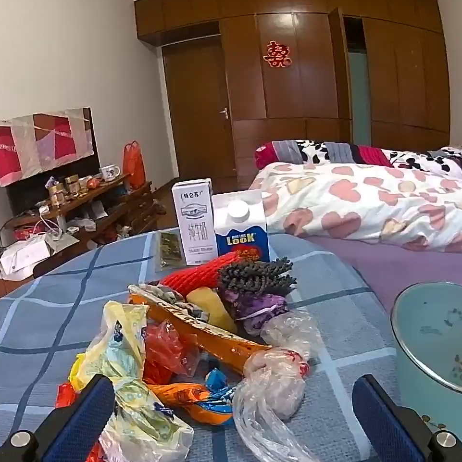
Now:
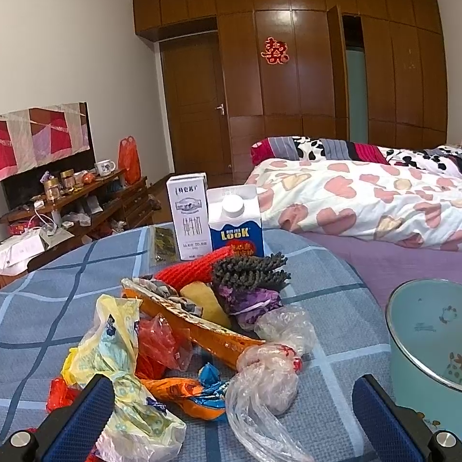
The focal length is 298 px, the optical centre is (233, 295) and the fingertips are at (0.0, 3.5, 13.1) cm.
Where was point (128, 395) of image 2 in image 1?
[136, 400]
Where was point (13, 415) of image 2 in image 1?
[20, 419]
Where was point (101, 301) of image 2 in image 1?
[108, 307]
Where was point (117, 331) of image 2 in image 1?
[124, 337]
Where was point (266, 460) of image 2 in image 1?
out of view
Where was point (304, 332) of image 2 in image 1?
[310, 337]
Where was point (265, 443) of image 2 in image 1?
[272, 448]
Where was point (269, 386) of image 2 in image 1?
[276, 391]
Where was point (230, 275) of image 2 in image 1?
[236, 281]
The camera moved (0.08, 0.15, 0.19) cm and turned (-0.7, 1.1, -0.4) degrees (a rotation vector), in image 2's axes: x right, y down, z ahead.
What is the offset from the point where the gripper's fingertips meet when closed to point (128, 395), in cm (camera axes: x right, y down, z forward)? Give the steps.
Match in image 1: (136, 400)
Lens distortion: too large to triangulate
Depth by eye ≈ 19.2 cm
Right of the camera ≈ -7.4 cm
Down from the camera ≈ 7.1 cm
From the fingertips = (right, down, depth) - fingertips = (-7.4, 7.1, 19.2) - (0.0, 3.5, 13.1) = (-7.4, 3.6, 6.1) cm
Between the fingers? no
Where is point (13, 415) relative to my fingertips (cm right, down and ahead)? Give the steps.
Match in image 1: (20, 419)
Lens distortion: too large to triangulate
Depth by eye ≈ 22.2 cm
Right of the camera ≈ -22.4 cm
Down from the camera ≈ 12.2 cm
From the fingertips = (right, down, depth) - fingertips = (-22.4, 12.2, 22.2) - (0.0, 3.5, 13.1) = (-22.4, 8.7, 9.1) cm
Between the fingers? no
